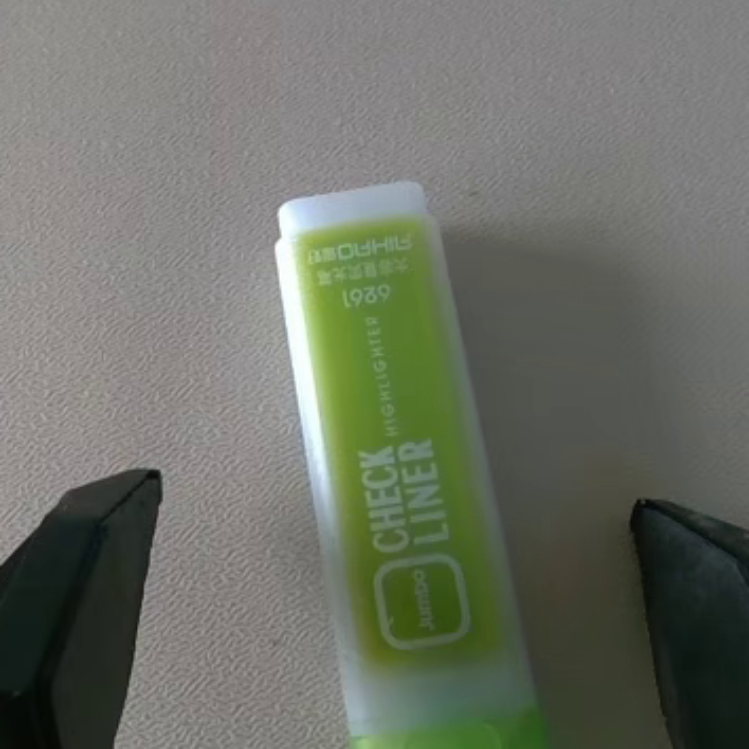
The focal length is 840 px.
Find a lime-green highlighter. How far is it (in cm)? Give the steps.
Position in the image: (400, 536)
Edges: (321, 542), (495, 507)
Span in the image = √((495 − 321)² + (542 − 507)²) = 177 px
Physical span ≈ 2.3 cm
Distance = focal length × physical span / span in the image = 840 × 2.3 / 177 = 10.9 cm
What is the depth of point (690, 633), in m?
0.102
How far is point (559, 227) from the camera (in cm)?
13.3
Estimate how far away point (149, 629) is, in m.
0.125
